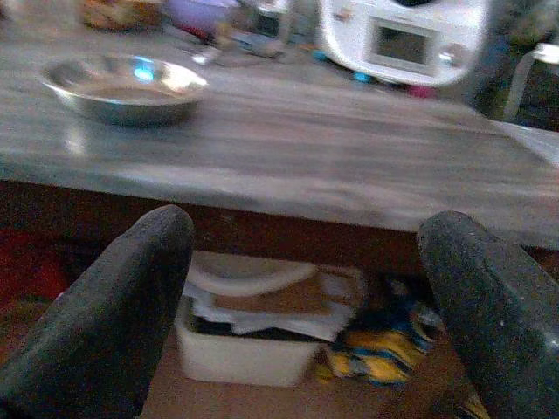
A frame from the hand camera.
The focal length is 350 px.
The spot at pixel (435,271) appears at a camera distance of 9.3 cm.
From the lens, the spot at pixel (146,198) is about 24.7 cm away.
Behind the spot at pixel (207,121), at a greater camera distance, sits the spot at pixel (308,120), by 5.3 cm.
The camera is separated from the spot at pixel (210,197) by 24.9 cm.
